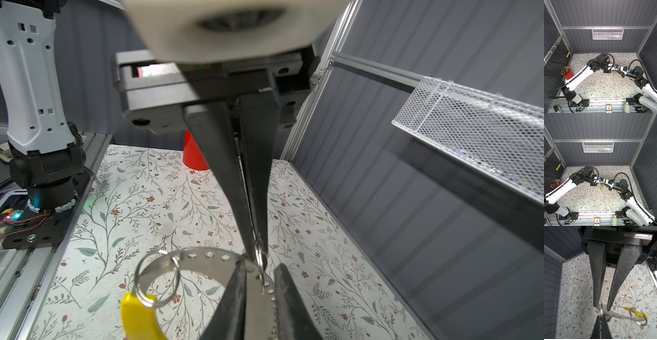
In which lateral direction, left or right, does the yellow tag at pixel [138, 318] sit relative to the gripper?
left

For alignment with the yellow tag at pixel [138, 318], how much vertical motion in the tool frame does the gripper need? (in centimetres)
down by 3.1

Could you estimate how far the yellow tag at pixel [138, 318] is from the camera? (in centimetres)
10.6

